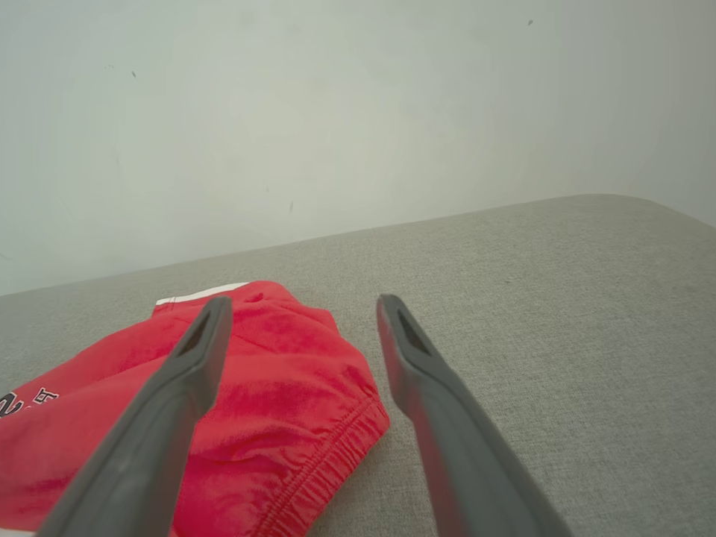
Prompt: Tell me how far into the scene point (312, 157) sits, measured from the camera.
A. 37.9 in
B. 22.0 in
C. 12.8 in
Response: B

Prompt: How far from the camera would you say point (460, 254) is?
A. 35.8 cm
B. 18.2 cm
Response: A

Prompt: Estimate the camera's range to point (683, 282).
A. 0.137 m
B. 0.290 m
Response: B

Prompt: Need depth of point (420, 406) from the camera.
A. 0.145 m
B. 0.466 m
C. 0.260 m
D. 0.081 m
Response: D

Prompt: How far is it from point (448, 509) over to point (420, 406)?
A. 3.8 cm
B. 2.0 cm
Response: B

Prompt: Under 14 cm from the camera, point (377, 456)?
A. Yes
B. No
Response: B

